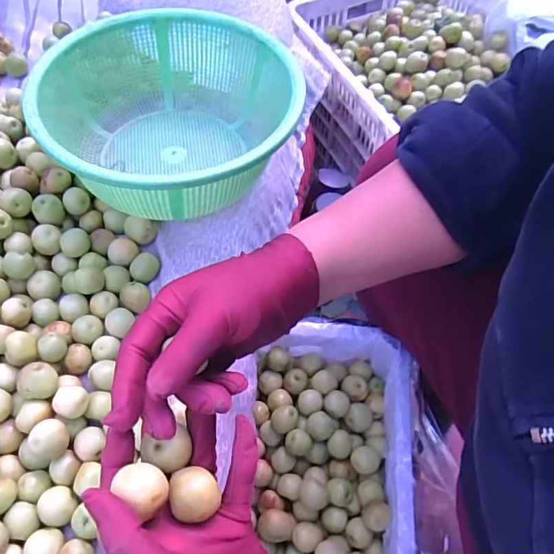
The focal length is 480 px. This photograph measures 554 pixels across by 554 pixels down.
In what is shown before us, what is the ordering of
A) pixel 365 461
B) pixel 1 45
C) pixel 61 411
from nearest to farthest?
pixel 61 411 → pixel 365 461 → pixel 1 45

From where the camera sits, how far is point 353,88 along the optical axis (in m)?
0.846

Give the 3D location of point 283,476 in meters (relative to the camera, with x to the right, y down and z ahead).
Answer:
(0.006, 0.231, 0.538)

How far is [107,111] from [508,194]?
45.7 centimetres

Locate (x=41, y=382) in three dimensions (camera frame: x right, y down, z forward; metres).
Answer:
(-0.208, 0.094, 0.399)

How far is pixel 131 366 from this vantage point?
26.7 cm

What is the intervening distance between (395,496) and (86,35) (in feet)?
1.911

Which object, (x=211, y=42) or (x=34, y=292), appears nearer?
(x=34, y=292)

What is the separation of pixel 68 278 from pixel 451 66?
0.762 m

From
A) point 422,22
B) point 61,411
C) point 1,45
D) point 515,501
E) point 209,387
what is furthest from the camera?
point 422,22

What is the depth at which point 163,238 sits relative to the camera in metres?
0.515

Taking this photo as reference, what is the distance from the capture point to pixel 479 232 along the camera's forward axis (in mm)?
327

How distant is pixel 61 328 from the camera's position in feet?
1.477

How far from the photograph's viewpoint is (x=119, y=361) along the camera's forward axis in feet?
0.878

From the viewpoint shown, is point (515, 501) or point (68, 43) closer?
point (515, 501)

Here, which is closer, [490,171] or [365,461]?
[490,171]

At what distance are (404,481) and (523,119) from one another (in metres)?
0.348

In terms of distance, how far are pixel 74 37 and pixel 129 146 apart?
0.398ft

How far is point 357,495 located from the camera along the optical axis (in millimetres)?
543

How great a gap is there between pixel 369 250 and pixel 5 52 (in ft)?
2.213

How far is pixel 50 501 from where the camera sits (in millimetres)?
366

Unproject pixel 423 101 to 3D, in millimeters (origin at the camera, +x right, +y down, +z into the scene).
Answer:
(242, -292, 868)

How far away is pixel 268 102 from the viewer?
553 mm
